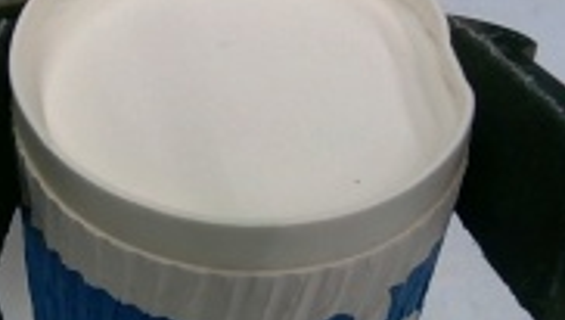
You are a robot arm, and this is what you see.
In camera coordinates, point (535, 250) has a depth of 0.091 metres.
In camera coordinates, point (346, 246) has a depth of 0.080 metres.
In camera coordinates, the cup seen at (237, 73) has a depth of 0.094 metres.
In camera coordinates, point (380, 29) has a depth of 0.105 metres.
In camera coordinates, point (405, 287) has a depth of 0.092 metres.
